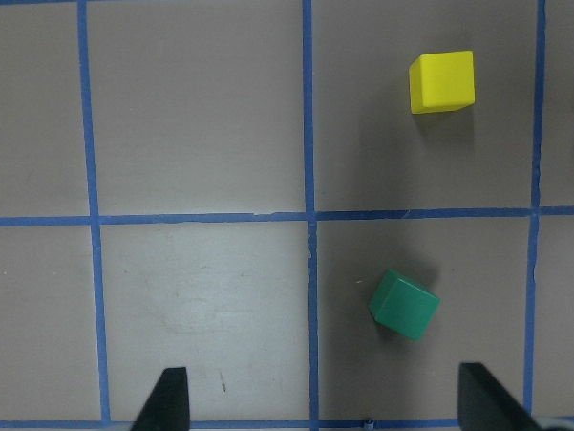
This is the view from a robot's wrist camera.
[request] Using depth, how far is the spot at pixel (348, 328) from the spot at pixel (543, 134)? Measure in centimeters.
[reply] ~29.3 cm
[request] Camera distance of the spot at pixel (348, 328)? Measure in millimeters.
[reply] ~489 mm
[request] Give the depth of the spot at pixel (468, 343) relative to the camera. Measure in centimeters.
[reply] ~48.9 cm
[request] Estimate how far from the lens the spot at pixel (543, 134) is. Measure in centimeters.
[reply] ~46.7 cm
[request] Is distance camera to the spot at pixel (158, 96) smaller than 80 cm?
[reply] yes
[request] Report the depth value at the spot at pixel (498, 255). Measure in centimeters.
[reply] ~47.9 cm
